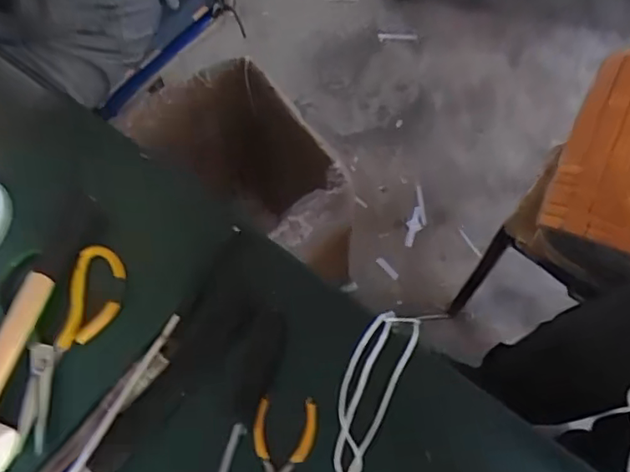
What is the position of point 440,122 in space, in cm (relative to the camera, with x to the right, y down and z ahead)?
(34.4, -31.1, 155.3)

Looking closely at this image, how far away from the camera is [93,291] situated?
551 millimetres

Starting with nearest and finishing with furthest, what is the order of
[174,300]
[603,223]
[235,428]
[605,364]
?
[235,428]
[174,300]
[603,223]
[605,364]

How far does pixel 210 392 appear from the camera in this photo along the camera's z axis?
0.501 meters

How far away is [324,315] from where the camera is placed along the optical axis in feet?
1.717

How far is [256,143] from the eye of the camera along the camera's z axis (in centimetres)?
122.8

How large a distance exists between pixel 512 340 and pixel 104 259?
38.13 inches

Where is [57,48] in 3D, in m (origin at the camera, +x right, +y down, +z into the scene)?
(-0.416, -0.302, 0.929)

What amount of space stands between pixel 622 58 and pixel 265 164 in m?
0.736

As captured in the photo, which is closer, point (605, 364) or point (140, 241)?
point (140, 241)

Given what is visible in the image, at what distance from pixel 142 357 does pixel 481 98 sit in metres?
1.323

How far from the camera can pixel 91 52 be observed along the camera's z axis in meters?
0.949

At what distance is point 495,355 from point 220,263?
2.180 ft

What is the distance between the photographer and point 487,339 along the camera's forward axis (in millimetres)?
1256

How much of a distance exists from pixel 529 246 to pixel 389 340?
43.2 cm

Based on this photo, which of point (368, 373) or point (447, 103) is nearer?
point (368, 373)

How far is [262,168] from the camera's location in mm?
1314

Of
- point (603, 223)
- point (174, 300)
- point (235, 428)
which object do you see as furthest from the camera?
point (603, 223)

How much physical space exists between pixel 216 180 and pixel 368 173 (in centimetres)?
39.4

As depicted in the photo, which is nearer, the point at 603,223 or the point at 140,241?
the point at 140,241

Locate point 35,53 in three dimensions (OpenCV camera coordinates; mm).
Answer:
(-453, -297, 935)

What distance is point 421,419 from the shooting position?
497 millimetres

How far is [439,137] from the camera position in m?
1.533
